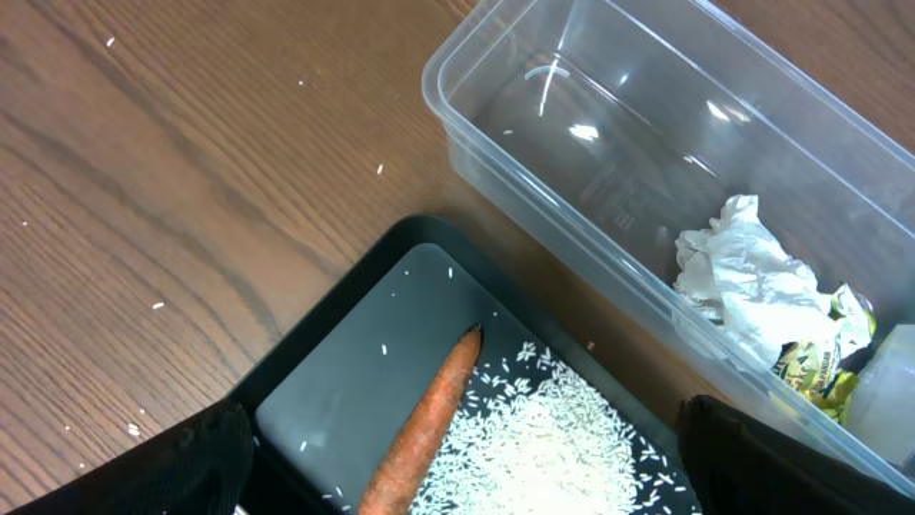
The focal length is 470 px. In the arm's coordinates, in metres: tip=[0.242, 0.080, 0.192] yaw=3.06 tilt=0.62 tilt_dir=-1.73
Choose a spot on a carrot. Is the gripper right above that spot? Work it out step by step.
Carrot: pixel (402, 471)
Going straight down, the gripper lands at: (440, 362)
Error right in the image ~ -0.021 m
Error up in the image ~ -0.061 m
Image right, in the arm's axes = (cos(yaw), sin(yaw)) = (cos(3.06), sin(3.06)) = (-0.997, 0.082)
Image up, in the arm's axes = (-sin(yaw), cos(yaw)) = (-0.082, -0.997)
Move = error right * image right + error up * image up = -0.021 * (-0.997, 0.082) + (-0.061) * (-0.082, -0.997) = (0.026, 0.059) m
New position = tip + move = (0.242, 0.080) + (0.026, 0.059) = (0.268, 0.139) m
Distance to move = sqrt(0.026**2 + 0.059**2) = 0.064 m
Lined up (within 0.02 m)? 0.064 >= 0.02, so no
